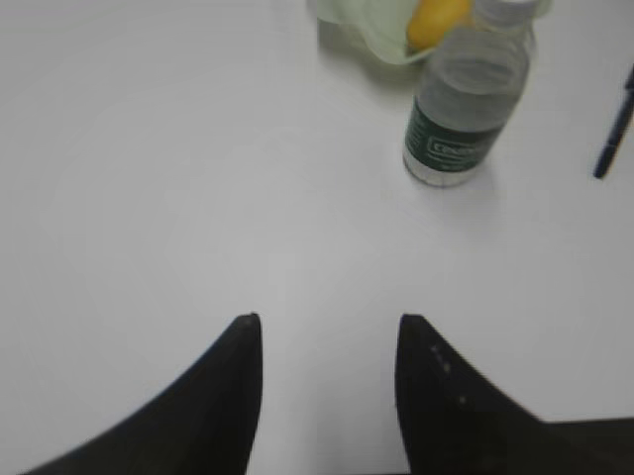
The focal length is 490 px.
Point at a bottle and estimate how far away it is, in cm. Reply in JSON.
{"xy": [472, 84], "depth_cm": 27.8}
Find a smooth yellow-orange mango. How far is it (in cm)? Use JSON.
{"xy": [434, 17], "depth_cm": 39.9}
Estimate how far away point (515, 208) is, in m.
0.371
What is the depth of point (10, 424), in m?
0.305
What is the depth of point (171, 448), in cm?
6.6
